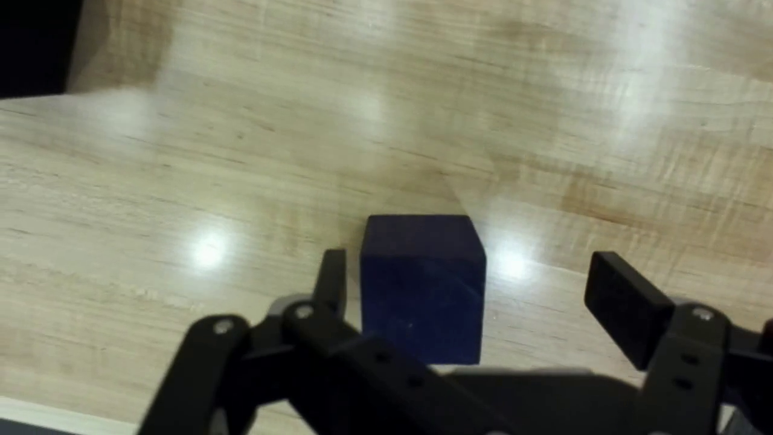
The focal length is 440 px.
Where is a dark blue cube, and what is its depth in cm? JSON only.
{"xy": [423, 302], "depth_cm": 17.4}
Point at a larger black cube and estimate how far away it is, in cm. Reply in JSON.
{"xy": [33, 48], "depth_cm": 17.9}
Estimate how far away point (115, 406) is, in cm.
26.4
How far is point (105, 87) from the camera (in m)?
0.21
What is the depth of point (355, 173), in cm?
21.4
